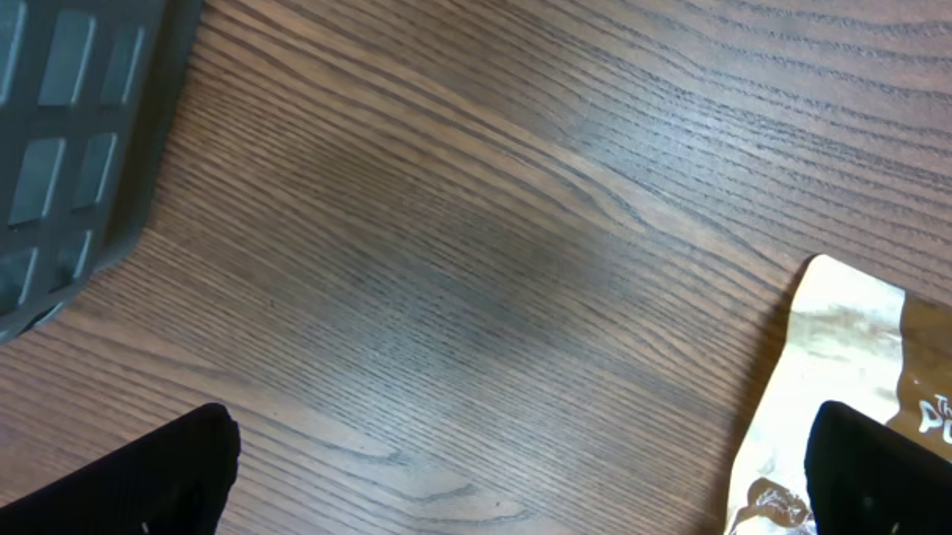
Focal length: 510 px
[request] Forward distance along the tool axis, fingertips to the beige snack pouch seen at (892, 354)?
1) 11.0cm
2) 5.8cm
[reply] 1
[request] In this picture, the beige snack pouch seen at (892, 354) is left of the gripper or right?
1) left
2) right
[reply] 2
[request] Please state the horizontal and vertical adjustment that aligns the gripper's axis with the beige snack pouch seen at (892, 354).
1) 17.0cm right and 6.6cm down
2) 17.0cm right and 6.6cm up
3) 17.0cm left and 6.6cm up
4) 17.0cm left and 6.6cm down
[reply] 1
